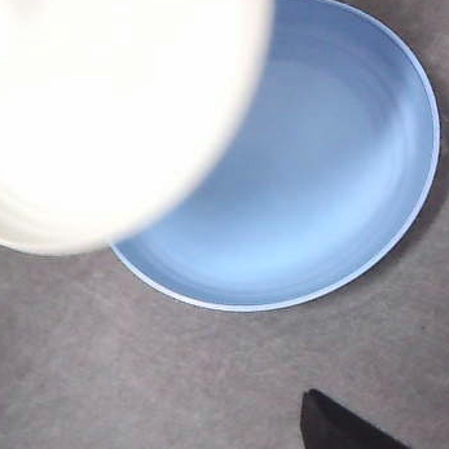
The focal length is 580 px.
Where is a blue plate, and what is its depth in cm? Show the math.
Position in the image: (312, 170)
Edge pixels: (215, 309), (393, 34)
Apparent size = sqrt((393 - 215)^2 + (309 - 34)^2) = 328 px
True size ≈ 18.3 cm
Distance = focal length * true size / apparent size = 580 * 18.3 / 328 = 32.4 cm
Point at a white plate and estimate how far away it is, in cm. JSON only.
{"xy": [79, 92], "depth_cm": 28.5}
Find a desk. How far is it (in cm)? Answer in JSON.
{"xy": [146, 390], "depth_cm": 33.9}
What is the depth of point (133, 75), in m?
0.276
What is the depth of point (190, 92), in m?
0.266
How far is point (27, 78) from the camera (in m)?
0.293
